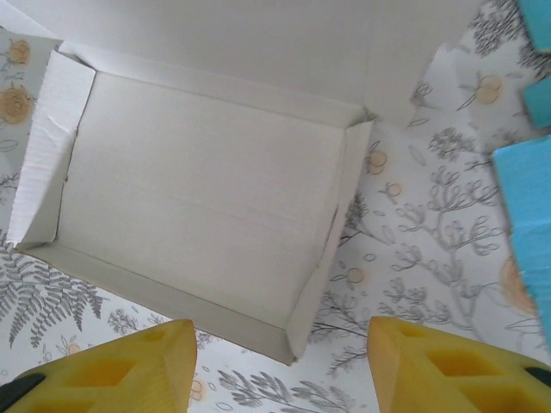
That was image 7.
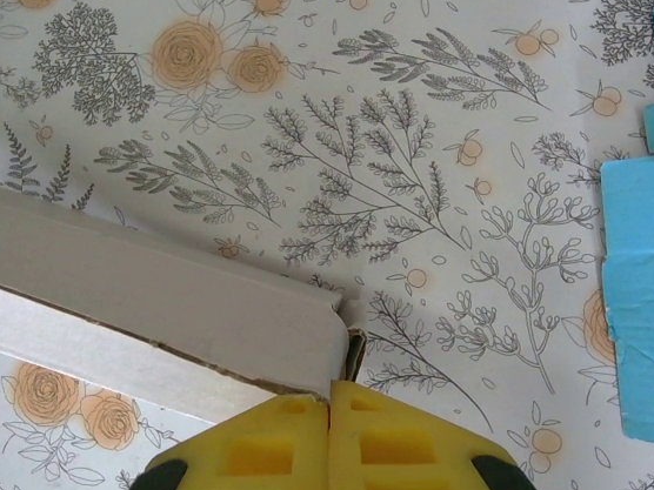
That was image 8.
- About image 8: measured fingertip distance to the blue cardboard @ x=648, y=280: 0.179 metres
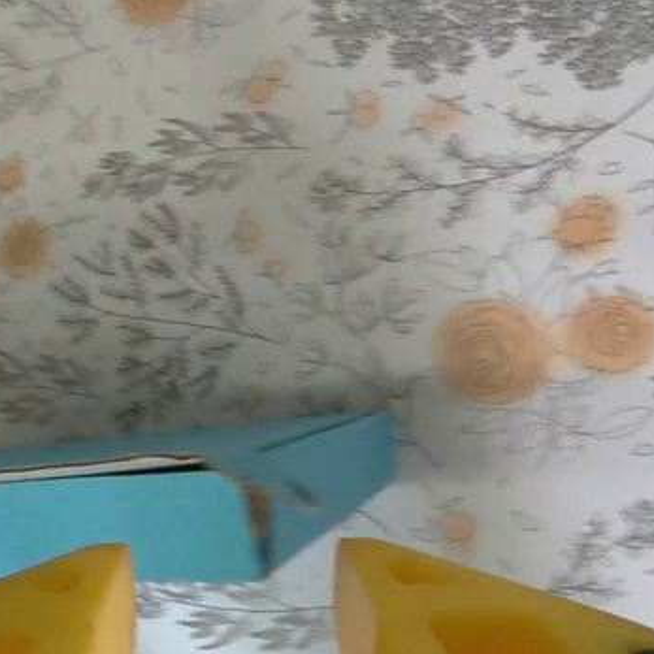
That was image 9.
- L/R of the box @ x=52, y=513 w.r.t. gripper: left
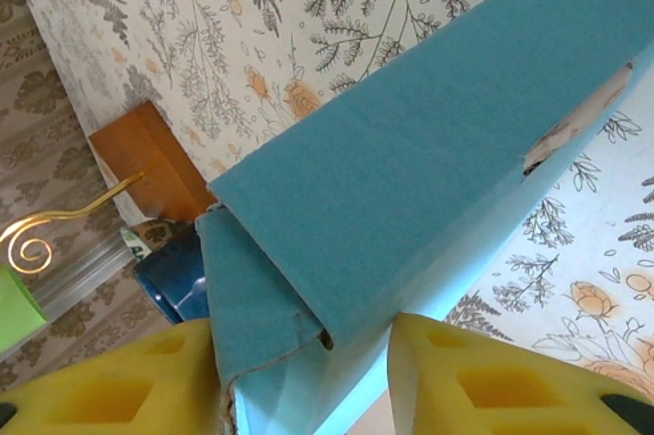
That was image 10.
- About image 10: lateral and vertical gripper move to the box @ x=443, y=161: right by 0.023 metres / up by 0.033 metres
